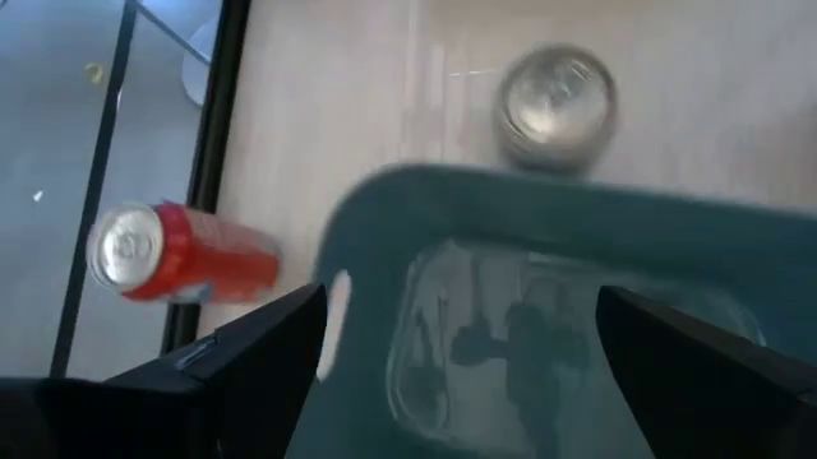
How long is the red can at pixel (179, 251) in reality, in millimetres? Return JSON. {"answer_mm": 132}
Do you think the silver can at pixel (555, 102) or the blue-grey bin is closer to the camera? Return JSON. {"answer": "silver can"}
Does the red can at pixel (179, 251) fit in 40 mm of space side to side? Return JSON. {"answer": false}
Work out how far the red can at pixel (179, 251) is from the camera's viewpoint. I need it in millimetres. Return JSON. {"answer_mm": 250}
